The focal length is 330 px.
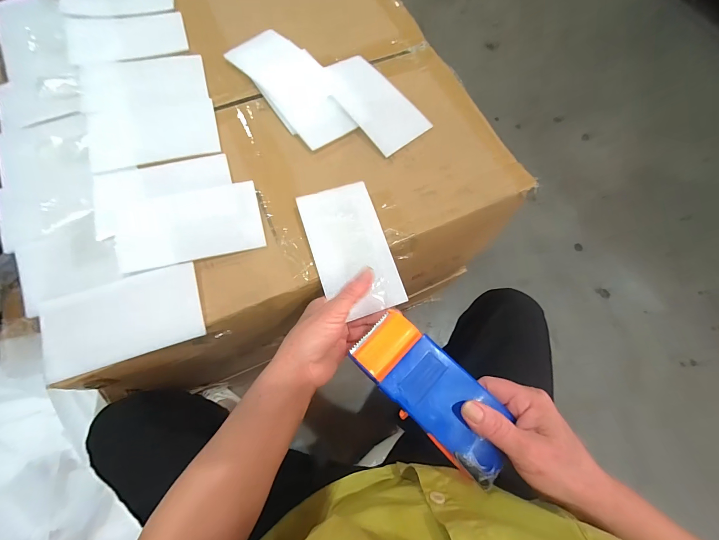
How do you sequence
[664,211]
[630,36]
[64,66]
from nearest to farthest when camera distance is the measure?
[64,66] → [664,211] → [630,36]

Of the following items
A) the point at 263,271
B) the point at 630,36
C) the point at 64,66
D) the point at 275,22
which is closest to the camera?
the point at 263,271

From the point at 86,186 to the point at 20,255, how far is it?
0.306ft

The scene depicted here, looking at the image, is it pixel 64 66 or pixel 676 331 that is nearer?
pixel 64 66

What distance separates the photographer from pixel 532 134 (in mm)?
1112

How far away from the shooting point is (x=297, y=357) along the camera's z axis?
0.923 ft

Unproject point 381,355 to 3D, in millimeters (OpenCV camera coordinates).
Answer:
(19, 73, 279)

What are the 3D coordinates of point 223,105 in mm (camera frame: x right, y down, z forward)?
(-174, -211, 419)

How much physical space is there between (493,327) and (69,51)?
666 mm

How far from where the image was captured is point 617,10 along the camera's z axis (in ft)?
4.663

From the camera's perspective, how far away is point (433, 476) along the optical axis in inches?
11.45

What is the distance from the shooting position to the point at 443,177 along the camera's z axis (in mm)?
391

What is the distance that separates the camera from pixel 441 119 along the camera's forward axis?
41.9 cm

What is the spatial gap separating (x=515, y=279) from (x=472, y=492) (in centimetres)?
86.0

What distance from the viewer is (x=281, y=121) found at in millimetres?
408

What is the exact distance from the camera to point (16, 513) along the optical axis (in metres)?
0.508

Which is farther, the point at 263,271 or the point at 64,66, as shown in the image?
the point at 64,66

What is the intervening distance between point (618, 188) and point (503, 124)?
1.453 ft

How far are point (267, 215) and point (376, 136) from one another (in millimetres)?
163

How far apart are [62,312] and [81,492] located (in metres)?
0.406

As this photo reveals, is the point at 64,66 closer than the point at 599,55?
Yes

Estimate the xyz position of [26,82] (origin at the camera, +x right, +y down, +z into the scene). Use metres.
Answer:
(-0.406, -0.229, 0.400)

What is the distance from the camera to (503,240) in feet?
3.287
